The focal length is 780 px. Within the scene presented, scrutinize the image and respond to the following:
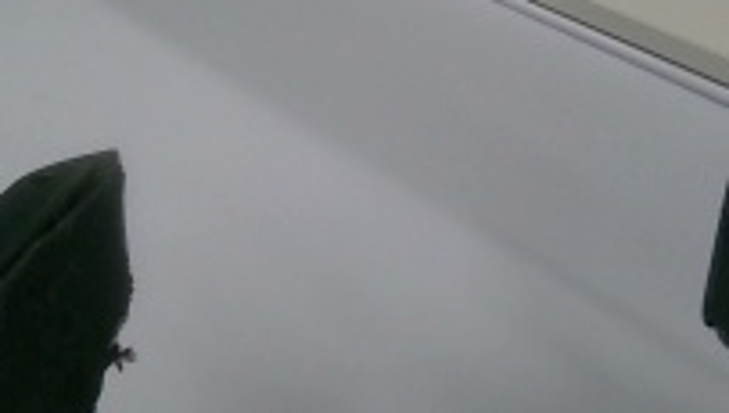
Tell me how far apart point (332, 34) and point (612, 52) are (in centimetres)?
8.9

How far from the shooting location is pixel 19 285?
2.65 inches

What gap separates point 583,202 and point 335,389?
0.082m

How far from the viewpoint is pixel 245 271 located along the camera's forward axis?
199 mm

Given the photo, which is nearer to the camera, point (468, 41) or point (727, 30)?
point (727, 30)

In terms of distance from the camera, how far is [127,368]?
18.3 centimetres

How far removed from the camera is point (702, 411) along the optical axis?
0.172m

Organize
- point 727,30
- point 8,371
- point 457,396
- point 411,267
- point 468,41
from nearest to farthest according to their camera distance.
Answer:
point 8,371, point 457,396, point 411,267, point 727,30, point 468,41

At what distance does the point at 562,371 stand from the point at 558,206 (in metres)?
0.048

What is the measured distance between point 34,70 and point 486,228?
15.6 centimetres

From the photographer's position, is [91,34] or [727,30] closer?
[727,30]

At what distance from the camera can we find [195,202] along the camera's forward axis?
213mm

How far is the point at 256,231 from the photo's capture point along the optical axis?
0.678ft

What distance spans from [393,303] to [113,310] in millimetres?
112

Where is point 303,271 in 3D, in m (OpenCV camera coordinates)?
(-0.015, 0.016, 0.198)

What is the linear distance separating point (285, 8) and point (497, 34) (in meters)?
0.072

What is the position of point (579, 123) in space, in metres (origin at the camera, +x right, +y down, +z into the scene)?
(0.062, -0.024, 0.225)

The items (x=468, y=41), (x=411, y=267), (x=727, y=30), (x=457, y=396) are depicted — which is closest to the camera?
(x=457, y=396)

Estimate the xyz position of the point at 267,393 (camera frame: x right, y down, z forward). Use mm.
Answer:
(-22, 42, 178)

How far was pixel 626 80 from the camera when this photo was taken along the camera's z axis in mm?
236

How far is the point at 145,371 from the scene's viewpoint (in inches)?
7.18

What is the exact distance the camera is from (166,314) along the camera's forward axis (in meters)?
0.192
